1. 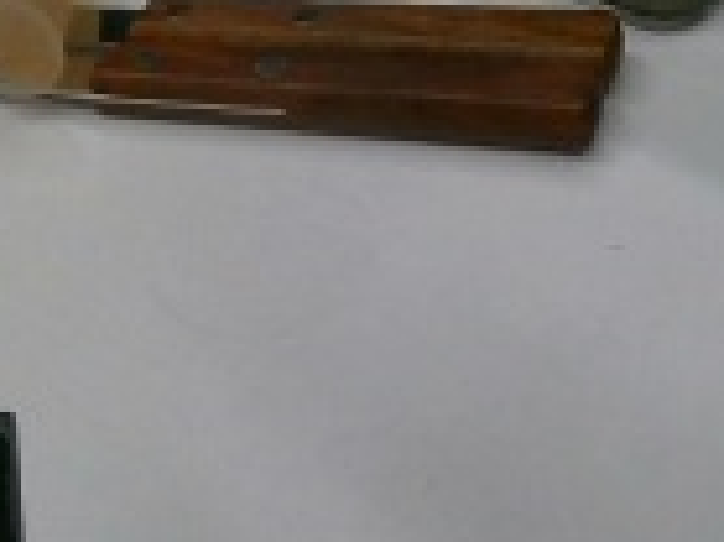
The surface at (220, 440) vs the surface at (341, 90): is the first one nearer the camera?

Yes.

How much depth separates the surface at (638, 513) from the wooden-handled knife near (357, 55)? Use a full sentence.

The depth of the wooden-handled knife near (357, 55) minus the depth of the surface at (638, 513) comes out to 6.7 centimetres.

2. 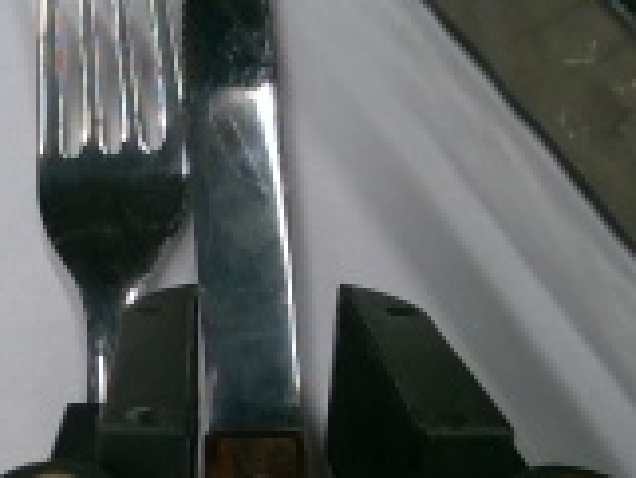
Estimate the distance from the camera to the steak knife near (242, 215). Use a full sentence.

The steak knife near (242, 215) sits 11.0 centimetres from the camera.

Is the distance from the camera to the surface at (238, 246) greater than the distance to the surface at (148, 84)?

No.

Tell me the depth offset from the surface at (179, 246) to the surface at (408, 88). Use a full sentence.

The depth of the surface at (408, 88) minus the depth of the surface at (179, 246) comes out to 2.7 centimetres.

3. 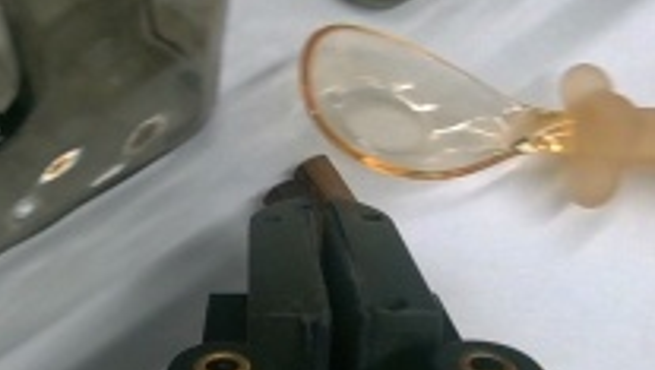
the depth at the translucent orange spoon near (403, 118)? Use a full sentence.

From the viewpoint of this photo, the translucent orange spoon near (403, 118) is 12.8 centimetres away.

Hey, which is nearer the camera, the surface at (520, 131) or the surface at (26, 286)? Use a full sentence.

In the depth comparison of the surface at (520, 131) and the surface at (26, 286), the closer one is the surface at (26, 286).

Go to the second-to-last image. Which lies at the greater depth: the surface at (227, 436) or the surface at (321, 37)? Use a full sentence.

Depth comparison of the surface at (227, 436) and the surface at (321, 37): the farther is the surface at (321, 37).

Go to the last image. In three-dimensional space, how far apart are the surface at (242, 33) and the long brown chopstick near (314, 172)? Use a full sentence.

As the crow flies, the surface at (242, 33) to the long brown chopstick near (314, 172) is 3.4 centimetres.

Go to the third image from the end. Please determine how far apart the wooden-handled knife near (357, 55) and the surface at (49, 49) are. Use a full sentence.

Taking depth into account, the wooden-handled knife near (357, 55) and the surface at (49, 49) are 6.0 centimetres apart.

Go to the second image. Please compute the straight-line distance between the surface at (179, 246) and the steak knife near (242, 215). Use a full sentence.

The segment joining the surface at (179, 246) and the steak knife near (242, 215) has a length of 1.3 centimetres.

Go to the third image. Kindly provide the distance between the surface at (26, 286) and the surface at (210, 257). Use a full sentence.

Between the surface at (26, 286) and the surface at (210, 257), the distance is 3.0 centimetres.

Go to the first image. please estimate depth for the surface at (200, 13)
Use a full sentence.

The camera sees the surface at (200, 13) at a depth of 23.6 centimetres.

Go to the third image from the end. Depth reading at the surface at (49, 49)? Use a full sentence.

The picture puts the surface at (49, 49) at a depth of 22.5 centimetres.

